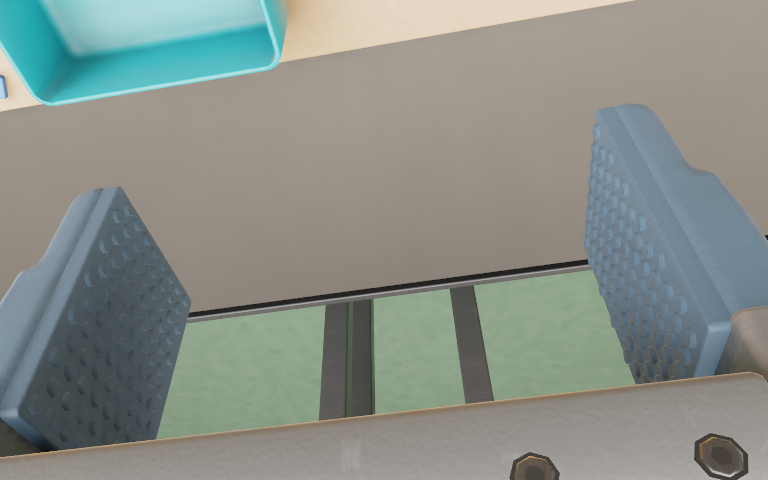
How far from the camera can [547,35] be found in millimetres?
378

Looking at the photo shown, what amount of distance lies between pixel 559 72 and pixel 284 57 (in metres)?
0.18

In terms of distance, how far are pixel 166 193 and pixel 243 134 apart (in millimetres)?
85

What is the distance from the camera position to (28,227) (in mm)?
478

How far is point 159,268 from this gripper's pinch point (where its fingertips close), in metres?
0.05

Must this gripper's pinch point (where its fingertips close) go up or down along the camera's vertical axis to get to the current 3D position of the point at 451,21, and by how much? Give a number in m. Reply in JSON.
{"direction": "up", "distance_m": 0.126}

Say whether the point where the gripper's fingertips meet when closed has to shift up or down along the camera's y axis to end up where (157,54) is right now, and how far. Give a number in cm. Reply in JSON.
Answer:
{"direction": "up", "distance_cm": 10.3}

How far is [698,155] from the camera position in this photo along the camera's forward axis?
445 mm

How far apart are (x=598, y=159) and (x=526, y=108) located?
1.024 feet

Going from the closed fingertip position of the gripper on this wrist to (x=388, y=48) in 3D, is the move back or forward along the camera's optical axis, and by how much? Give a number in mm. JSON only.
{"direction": "forward", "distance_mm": 250}

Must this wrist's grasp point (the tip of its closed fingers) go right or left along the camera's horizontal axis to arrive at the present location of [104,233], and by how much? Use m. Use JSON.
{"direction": "left", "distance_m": 0.049}

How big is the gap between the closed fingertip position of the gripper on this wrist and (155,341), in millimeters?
52

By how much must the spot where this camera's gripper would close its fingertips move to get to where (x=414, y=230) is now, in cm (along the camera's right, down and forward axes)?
(2.9, -0.3, 35.9)

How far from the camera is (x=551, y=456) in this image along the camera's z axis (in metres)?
0.06

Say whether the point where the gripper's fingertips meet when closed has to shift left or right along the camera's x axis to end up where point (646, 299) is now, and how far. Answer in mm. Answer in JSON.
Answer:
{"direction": "right", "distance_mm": 47}

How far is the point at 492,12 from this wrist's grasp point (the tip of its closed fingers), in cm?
26.9

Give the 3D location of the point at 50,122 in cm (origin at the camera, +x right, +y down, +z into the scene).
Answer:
(-22.8, -8.0, 41.2)

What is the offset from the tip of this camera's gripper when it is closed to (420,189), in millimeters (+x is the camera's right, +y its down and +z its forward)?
(32, -34, 330)

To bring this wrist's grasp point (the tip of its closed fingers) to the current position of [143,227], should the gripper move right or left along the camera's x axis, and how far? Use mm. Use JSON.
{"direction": "left", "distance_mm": 48}

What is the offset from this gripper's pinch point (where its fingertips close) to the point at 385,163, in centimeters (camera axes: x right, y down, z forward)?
(0.5, -5.1, 31.2)
